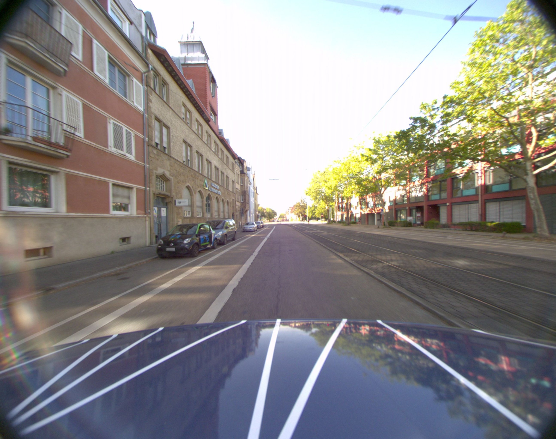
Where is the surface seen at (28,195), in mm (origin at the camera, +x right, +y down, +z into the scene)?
(-8809, -922, 6859)

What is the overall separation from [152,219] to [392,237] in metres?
17.1

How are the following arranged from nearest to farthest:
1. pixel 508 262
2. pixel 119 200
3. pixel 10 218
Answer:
pixel 10 218, pixel 508 262, pixel 119 200

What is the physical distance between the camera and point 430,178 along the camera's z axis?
26.5 m

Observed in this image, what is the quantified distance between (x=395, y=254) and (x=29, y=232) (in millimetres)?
13159

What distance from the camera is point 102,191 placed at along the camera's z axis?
906cm

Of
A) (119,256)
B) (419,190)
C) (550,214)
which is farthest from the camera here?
(419,190)

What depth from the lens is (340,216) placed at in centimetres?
6758

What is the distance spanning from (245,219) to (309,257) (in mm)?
37647

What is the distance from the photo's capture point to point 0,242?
5.72 m

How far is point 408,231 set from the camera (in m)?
23.7

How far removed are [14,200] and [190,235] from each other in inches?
219

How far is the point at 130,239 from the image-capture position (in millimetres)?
10658

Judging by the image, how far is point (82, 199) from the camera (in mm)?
8129

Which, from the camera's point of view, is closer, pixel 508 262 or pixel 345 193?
pixel 508 262

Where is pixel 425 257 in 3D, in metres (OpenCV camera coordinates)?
(5.58, 1.37, 7.45)

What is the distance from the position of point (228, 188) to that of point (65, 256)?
25.3 m

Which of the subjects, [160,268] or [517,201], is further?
[517,201]

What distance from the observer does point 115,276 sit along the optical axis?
6560 millimetres

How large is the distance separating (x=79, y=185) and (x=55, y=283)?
177 inches

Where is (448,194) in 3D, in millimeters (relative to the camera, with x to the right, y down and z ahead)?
(20486, -3224, 23581)

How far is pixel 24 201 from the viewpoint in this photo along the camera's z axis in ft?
22.2
